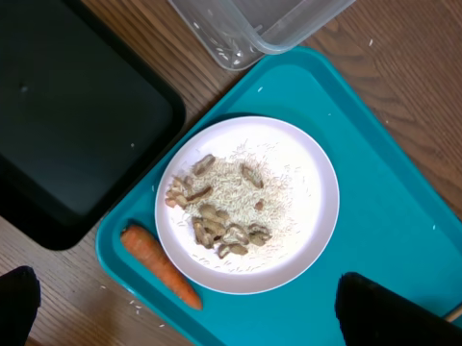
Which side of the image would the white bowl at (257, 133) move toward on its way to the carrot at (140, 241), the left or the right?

left

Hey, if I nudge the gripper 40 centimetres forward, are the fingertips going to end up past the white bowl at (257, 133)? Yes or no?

yes

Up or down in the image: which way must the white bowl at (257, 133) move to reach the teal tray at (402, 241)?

down

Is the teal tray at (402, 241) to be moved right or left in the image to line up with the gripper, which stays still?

left

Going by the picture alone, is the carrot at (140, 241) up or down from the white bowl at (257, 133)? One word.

down

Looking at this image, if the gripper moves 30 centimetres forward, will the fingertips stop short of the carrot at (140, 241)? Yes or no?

no

